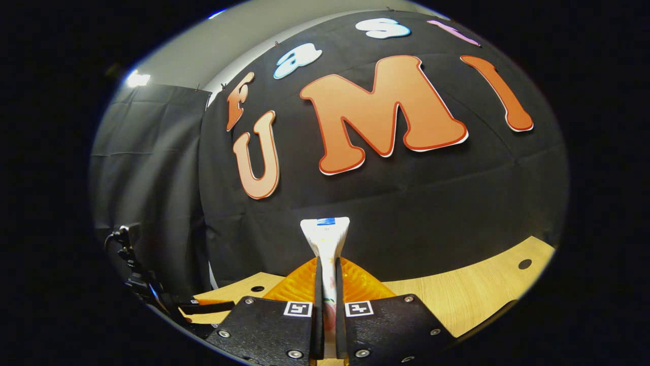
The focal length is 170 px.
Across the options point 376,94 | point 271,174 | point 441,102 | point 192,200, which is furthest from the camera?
point 192,200

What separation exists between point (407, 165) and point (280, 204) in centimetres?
37.6

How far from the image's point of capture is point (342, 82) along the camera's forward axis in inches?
13.37

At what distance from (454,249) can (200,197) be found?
40.71 inches

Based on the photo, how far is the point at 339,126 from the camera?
359mm

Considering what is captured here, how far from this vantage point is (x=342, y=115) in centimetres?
35.2

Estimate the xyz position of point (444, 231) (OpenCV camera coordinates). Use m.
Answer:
(0.257, 0.108, 0.277)

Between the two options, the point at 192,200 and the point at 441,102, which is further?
the point at 192,200

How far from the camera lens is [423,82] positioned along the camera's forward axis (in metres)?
0.243

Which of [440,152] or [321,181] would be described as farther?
[321,181]

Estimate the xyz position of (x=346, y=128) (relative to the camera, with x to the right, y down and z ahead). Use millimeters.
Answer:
(46, -156, 353)

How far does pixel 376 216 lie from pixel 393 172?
0.116 m

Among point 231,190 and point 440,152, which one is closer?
point 440,152

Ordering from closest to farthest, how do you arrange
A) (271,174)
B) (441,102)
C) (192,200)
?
(441,102) → (271,174) → (192,200)

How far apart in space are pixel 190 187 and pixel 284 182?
587 mm

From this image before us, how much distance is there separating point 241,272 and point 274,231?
406mm

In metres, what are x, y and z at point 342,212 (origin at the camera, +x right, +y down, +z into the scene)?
(0.038, 0.068, 0.388)

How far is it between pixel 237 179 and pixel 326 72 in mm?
578

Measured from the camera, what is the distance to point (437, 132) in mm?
256

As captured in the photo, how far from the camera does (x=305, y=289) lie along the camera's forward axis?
8.5 cm

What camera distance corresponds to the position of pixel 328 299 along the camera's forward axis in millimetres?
80

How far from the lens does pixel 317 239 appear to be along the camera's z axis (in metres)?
0.143

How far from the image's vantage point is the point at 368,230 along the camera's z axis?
1.187 feet
